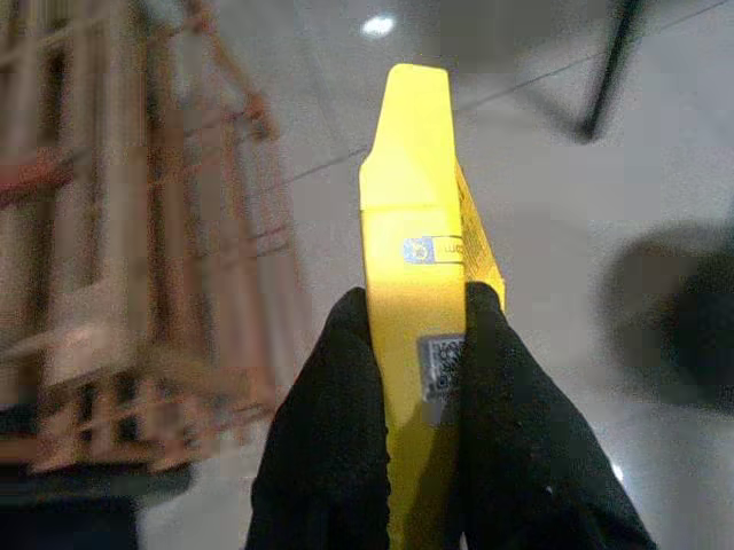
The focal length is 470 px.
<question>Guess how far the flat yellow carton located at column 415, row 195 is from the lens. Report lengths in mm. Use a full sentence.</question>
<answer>The distance between the lens and the flat yellow carton located at column 415, row 195 is 89 millimetres.</answer>
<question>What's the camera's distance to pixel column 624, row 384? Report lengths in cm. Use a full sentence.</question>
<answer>Relative to the camera, pixel column 624, row 384 sits at a depth of 62.2 centimetres.</answer>
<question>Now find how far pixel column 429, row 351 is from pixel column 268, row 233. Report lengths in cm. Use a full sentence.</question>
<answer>The actual distance between pixel column 268, row 233 and pixel column 429, row 351 is close to 76.4 centimetres.</answer>
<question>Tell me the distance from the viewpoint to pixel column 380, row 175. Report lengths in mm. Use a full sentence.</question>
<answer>The distance from the camera to pixel column 380, row 175 is 90 millimetres.</answer>
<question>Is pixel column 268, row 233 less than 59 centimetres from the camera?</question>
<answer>No</answer>
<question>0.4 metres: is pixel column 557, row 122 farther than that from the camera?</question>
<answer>Yes</answer>
